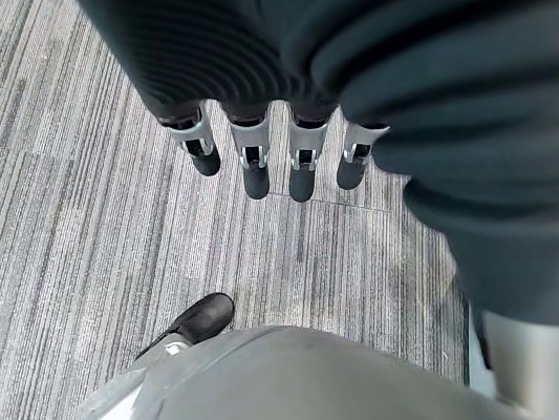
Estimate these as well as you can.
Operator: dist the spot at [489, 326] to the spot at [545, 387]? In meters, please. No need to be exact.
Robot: ~0.03 m
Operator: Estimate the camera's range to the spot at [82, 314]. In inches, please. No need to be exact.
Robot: ~20 in
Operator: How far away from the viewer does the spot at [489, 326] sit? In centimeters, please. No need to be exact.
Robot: ~10 cm
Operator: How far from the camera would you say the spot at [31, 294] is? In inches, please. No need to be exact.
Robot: ~20 in
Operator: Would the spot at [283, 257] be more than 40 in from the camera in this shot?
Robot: No
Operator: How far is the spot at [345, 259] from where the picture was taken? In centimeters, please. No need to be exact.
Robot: ~60 cm
